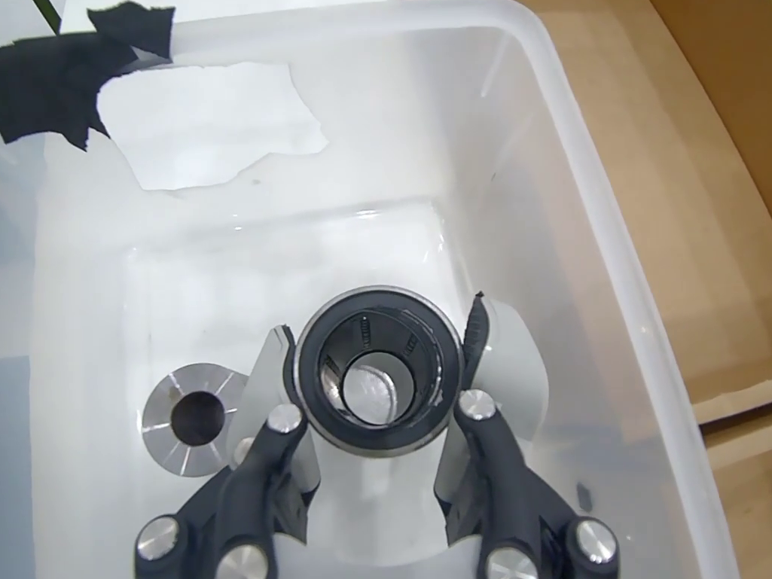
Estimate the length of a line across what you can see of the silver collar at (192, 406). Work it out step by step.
Physical size ≈ 3.7 cm
Edges: (176, 474), (203, 363)
Size in the image = √((203 - 176)² + (474 - 363)²) = 114 px
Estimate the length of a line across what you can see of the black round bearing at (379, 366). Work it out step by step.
Physical size ≈ 4.9 cm
Edges: (351, 452), (405, 290)
Size in the image = √((405 - 351)² + (452 - 290)²) = 171 px
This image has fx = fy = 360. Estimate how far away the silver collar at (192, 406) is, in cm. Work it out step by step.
Distance = focal length · physical size / size in the image = 360 · 3.7 / 114 = 11.7 cm
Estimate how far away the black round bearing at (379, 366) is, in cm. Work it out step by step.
Distance = focal length · physical size / size in the image = 360 · 4.9 / 171 = 10.3 cm
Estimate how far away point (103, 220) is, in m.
0.17
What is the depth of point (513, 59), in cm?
11.5
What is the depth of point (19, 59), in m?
0.10
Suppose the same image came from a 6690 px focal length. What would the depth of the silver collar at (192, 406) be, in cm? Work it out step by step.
Distance = focal length · physical size / size in the image = 6690 · 3.7 / 114 = 217.1 cm
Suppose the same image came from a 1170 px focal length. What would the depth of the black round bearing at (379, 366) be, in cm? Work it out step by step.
Distance = focal length · physical size / size in the image = 1170 · 4.9 / 171 = 33.5 cm
